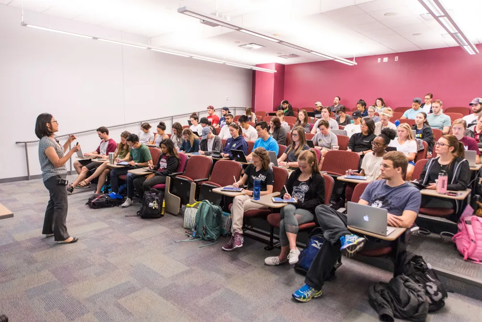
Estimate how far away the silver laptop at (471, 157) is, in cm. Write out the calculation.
Edges: (470, 150), (470, 166)
Actual span ≈ 19.8 cm
Apparent span = 166 - 150 = 16 px
Focal length ≈ 320 px
Distance from the camera = focal length * actual span / apparent span = 320 * 19.8 / 16 = 396.0 cm
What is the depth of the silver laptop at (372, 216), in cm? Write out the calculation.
Edges: (346, 218), (393, 228)
Actual span ≈ 35.3 cm
Apparent span = sqrt((393 - 346)^2 + (228 - 218)^2) = 48 px
Distance from the camera = focal length * actual span / apparent span = 320 * 35.3 / 48 = 235.3 cm
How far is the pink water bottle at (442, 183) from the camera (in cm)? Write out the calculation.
Edges: (442, 170), (441, 194)
Actual span ≈ 23.4 cm
Apparent span = sqrt((442 - 441)^2 + (194 - 170)^2) = 24 px
Distance from the camera = focal length * actual span / apparent span = 320 * 23.4 / 24 = 312.0 cm
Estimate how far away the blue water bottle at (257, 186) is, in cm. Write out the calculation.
Edges: (256, 176), (256, 200)
Actual span ≈ 24.3 cm
Apparent span = 200 - 176 = 24 px
Distance from the camera = focal length * actual span / apparent span = 320 * 24.3 / 24 = 324.0 cm
